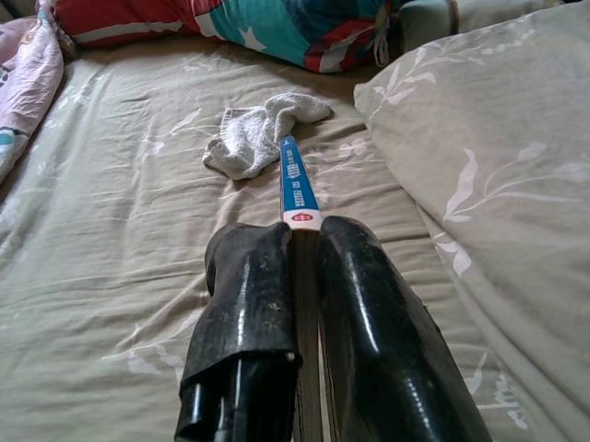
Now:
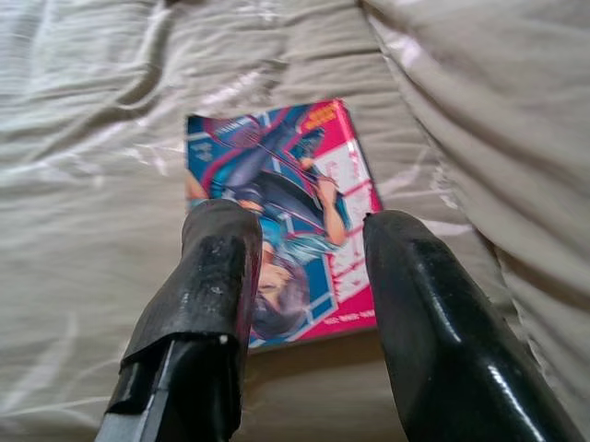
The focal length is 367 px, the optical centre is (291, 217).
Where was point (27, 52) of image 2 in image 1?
[121, 233]
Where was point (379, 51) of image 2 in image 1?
[429, 236]
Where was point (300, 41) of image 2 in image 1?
hidden
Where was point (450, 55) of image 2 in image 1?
[500, 281]
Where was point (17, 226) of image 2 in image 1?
[108, 421]
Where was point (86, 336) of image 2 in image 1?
out of view
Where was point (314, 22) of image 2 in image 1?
[365, 204]
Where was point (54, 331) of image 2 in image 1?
out of view
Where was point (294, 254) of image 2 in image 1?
out of view
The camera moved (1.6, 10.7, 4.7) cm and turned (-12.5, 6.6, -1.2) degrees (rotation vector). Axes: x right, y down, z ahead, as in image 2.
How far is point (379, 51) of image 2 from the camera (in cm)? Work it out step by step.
In image 1: (429, 236)
Lens distortion: small
Without the rotation = (429, 236) rotated by (12.5, -6.6, 1.2) degrees = (384, 158)
Disparity in y = 158 - 51 = 107 px
Pixels from centre = 158 - 217 = -59 px
Depth = (focal length × move down - pixels from centre × move ahead) / disparity = (367 × 10.7 - (-59) × 4.7) / 107 = (3926.9 - (-277.3)) / 107 = 4204.2 / 107 = 39.3 cm
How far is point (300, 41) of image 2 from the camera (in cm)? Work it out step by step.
In image 1: hidden, so can't triangulate
Depth ≈ 40.7 cm
